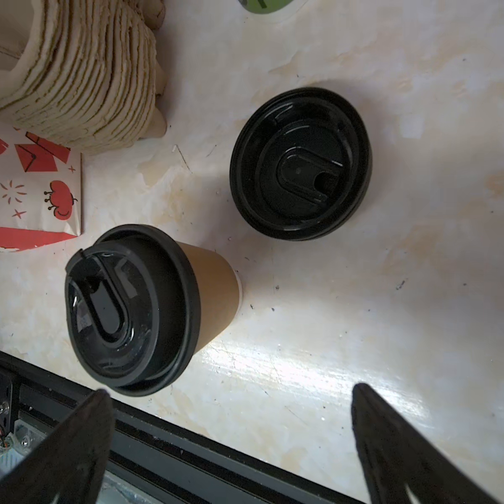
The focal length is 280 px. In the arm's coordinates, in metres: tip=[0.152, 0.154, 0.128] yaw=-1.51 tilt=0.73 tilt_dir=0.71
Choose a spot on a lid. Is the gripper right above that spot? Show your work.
Lid: pixel (302, 151)
Spot straight below the gripper: (315, 335)
Error right in the image ~ -0.001 m
Error up in the image ~ 0.119 m
Image right, in the arm's axes = (cos(yaw), sin(yaw)) = (cos(-1.51), sin(-1.51)) = (0.061, -0.998)
Image up, in the arm's axes = (-sin(yaw), cos(yaw)) = (0.998, 0.061)
Move = error right * image right + error up * image up = -0.001 * (0.061, -0.998) + 0.119 * (0.998, 0.061) = (0.119, 0.008) m
Goal = tip + move = (0.152, 0.154) + (0.119, 0.008) = (0.271, 0.162) m
Distance to move = sqrt(0.119**2 + 0.008**2) = 0.119 m
Lined up (within 0.02 m)? 0.119 >= 0.02, so no
